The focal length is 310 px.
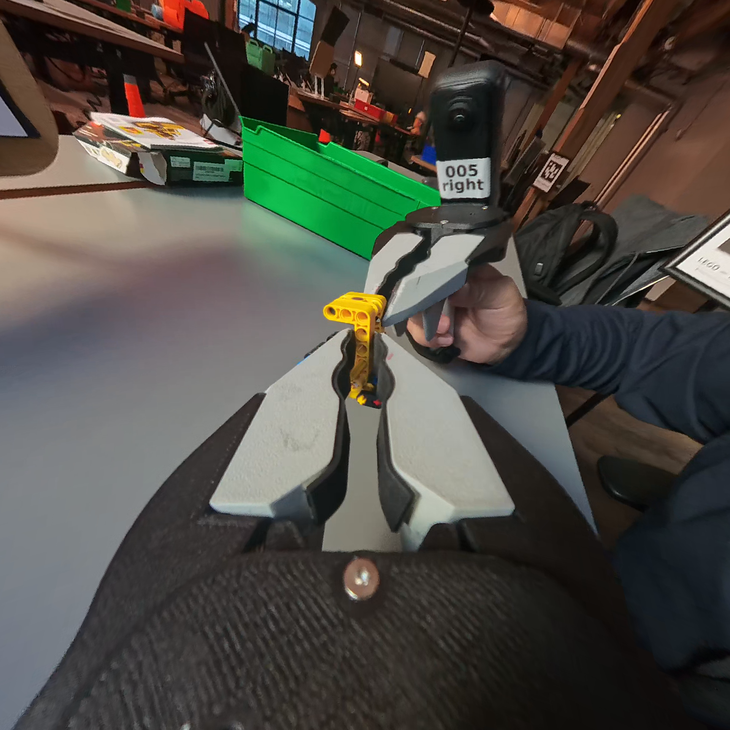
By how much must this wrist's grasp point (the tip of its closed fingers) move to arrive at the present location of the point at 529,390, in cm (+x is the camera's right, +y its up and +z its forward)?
(18.4, -4.4, 18.9)

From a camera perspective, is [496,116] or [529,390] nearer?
[496,116]

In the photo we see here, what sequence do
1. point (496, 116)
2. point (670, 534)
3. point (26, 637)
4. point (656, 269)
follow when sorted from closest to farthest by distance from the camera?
point (26, 637) → point (496, 116) → point (670, 534) → point (656, 269)

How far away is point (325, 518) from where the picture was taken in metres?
0.076

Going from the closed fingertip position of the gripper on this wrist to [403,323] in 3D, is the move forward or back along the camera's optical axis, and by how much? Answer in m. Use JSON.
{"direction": "forward", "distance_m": 0.074}

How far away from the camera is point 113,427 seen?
0.168 m

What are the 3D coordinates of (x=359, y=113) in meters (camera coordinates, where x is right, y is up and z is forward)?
(-0.070, 3.175, 3.866)

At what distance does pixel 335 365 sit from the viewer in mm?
109

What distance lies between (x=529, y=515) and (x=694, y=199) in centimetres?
607.3

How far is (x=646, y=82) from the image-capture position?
4603 millimetres

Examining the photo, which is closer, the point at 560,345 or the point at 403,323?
the point at 403,323

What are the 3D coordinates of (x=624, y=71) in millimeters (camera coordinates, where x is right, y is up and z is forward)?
(2162, 2451, 2556)

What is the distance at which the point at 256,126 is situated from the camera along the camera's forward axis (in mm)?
449

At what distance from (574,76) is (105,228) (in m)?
7.445

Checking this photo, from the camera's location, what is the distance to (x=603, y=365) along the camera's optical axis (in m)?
0.332

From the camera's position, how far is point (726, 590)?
0.710 ft

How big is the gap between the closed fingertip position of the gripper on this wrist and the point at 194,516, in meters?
0.106

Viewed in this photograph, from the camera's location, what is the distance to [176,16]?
355.9 centimetres

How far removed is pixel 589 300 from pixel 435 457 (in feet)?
3.725

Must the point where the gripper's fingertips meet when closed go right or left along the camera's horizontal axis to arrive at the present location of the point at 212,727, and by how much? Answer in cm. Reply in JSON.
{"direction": "left", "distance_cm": 1.8}

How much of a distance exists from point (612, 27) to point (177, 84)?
20.429 ft

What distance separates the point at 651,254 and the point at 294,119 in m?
3.178

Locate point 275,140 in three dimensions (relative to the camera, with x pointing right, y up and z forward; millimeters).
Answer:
(-123, 307, 419)

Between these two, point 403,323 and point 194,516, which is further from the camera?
point 403,323

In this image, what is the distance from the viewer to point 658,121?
4650mm

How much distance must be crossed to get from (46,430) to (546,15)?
25.837 feet

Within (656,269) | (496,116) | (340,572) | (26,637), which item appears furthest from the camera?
(656,269)
